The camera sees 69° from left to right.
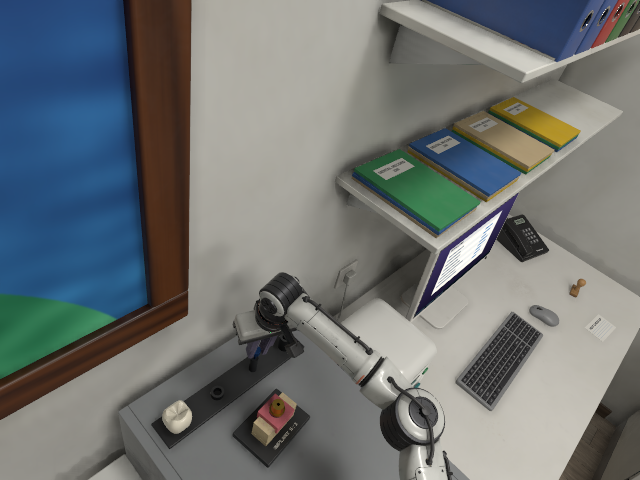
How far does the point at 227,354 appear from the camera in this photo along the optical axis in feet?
3.641

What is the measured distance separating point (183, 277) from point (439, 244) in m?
0.504

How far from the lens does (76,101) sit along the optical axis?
51.6cm

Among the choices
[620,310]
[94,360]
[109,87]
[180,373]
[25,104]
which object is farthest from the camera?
[620,310]

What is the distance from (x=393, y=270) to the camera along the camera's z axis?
185.6 cm

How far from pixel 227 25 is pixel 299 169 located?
1.198ft

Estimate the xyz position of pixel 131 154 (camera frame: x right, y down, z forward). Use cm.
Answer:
(-24.5, -11.1, 61.0)

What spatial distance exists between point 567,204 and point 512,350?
86.3 cm

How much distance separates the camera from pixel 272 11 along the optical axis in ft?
2.171

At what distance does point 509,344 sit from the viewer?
1.636 meters

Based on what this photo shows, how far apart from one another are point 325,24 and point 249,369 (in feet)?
2.430

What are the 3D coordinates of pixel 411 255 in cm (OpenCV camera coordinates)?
(37.3, 6.3, 191.5)

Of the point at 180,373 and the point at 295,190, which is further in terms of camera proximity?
the point at 180,373

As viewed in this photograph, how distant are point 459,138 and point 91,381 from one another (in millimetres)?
1038

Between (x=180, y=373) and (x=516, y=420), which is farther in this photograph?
(x=516, y=420)

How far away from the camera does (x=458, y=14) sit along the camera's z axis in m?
0.847

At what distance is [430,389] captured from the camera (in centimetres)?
146.7

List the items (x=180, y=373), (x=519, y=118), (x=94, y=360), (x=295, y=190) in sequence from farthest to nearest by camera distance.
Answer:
1. (x=519, y=118)
2. (x=180, y=373)
3. (x=295, y=190)
4. (x=94, y=360)

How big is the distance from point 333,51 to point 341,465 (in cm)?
80.9

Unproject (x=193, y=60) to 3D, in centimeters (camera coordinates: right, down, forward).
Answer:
(-16.6, -23.6, 61.6)

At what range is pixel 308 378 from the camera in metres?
1.105

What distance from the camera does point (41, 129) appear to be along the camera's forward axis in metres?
0.507

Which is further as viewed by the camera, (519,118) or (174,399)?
(519,118)
